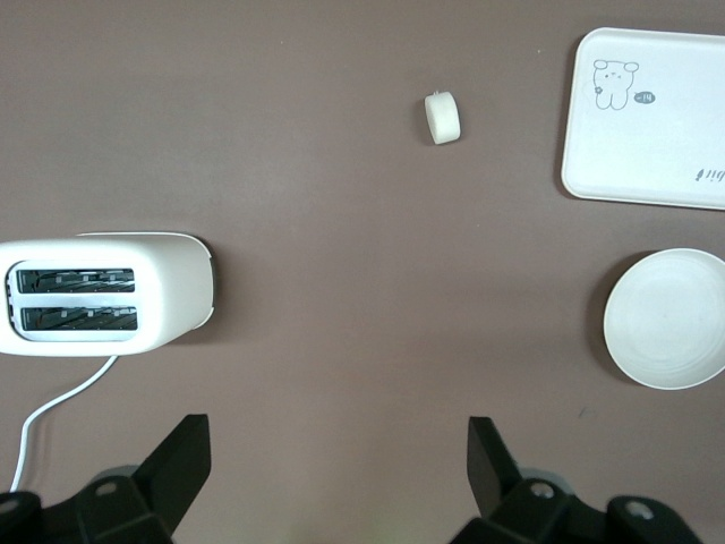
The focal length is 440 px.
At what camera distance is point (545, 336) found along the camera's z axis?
0.632m

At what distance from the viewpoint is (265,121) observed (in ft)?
1.971

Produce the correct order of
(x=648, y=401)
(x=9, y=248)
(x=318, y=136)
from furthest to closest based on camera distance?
(x=648, y=401) → (x=318, y=136) → (x=9, y=248)

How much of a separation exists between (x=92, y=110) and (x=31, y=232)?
0.644 feet

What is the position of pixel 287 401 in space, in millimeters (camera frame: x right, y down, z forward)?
(-117, 184, 648)

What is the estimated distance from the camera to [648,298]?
615 mm

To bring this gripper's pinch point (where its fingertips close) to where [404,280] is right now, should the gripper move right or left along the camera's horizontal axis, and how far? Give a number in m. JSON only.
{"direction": "right", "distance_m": 0.065}

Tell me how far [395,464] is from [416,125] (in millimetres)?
493

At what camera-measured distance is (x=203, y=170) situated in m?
0.610

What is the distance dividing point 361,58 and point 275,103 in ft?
0.432

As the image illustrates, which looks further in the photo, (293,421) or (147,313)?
(293,421)

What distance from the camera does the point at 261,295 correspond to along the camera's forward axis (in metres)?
0.630

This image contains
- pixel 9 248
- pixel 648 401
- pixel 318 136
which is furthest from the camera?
pixel 648 401

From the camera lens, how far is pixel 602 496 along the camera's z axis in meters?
0.660

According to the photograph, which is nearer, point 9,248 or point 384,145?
point 9,248

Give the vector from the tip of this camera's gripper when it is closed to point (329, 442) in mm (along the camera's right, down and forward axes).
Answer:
(-45, 185, 491)

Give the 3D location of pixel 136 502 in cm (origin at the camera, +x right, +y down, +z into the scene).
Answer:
(-5.4, 5.3, 10.3)

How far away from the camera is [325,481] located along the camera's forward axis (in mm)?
662

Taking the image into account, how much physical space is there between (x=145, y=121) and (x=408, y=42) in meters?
0.376

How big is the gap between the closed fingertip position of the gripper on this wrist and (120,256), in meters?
0.404

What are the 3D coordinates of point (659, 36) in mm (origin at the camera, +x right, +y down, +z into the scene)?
(389, -318, 577)

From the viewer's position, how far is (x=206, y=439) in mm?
153

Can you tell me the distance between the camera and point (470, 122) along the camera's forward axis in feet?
1.963

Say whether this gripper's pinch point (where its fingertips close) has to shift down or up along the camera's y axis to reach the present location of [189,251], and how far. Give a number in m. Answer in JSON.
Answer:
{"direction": "up", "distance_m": 0.096}

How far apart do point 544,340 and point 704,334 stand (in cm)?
22.3

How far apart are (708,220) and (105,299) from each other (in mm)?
788

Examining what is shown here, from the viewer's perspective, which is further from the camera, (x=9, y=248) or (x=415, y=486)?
(x=415, y=486)
